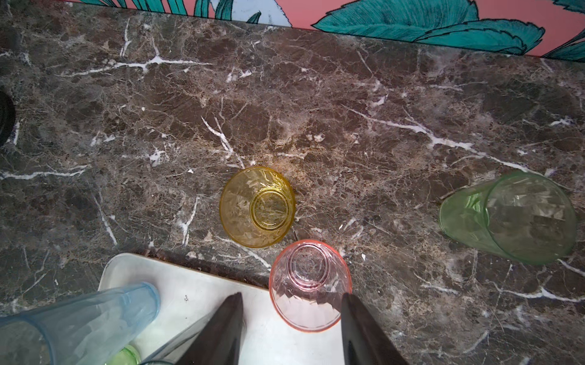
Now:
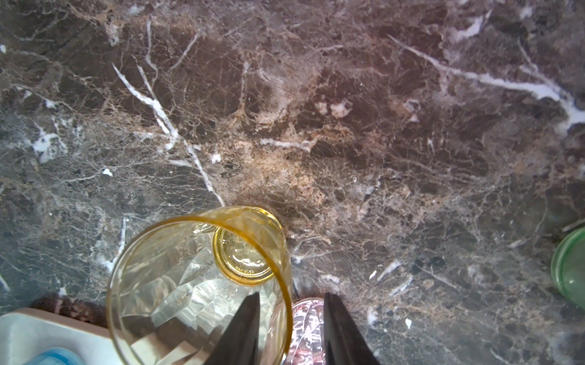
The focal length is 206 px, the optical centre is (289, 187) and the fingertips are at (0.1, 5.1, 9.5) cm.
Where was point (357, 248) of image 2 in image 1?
[331, 211]
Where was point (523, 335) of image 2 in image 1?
[431, 262]
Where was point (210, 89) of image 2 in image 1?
[252, 128]
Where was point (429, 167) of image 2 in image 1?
[366, 166]
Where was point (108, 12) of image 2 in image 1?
[202, 92]
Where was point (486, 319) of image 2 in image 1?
[408, 252]
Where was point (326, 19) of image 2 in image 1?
[311, 97]
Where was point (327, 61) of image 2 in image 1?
[312, 115]
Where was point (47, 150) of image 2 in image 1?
[157, 159]
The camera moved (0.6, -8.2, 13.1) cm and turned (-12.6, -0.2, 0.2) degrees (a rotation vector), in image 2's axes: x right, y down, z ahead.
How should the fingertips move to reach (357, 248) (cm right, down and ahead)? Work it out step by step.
In image 1: (331, 211)
Lens distortion: small
Corrected for the turn = (331, 211) rotated by (12.6, 0.2, -0.2) degrees = (332, 165)
Disparity in y = 165 - 248 = -83 px
Pixels from centre = 165 - 187 = -22 px
Depth = (focal length * move down - pixels from centre * move ahead) / disparity = (206 * (-8.2) - (-22) * 13.1) / (-83) = (-1689.2 - (-288.2)) / (-83) = -1401 / (-83) = 16.9 cm
Right of the camera ≈ 5.6 cm
Down from the camera ≈ 4.6 cm
Offset = (right, down, depth) - fingertips = (5.6, 4.6, 16.9) - (0.1, 5.1, 9.5) = (5.5, -0.5, 7.4) cm
Between the fingers? no
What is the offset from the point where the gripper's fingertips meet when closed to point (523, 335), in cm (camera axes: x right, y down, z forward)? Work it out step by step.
In image 1: (431, 262)
Lens distortion: small
Corrected for the turn = (431, 262) rotated by (12.6, 0.2, -0.2) degrees = (425, 213)
Disparity in y = 213 - 335 = -122 px
Pixels from centre = 213 - 187 = 26 px
Depth = (focal length * move down - pixels from centre * move ahead) / disparity = (206 * (-8.2) - 26 * 13.1) / (-122) = (-1689.2 - 340.6) / (-122) = -2029.8 / (-122) = 16.6 cm
Right of the camera ≈ 19.0 cm
Down from the camera ≈ 11.2 cm
Offset = (right, down, depth) - fingertips = (19.0, 11.2, 16.6) - (0.1, 5.1, 9.5) = (18.9, 6.1, 7.1) cm
Between the fingers? no
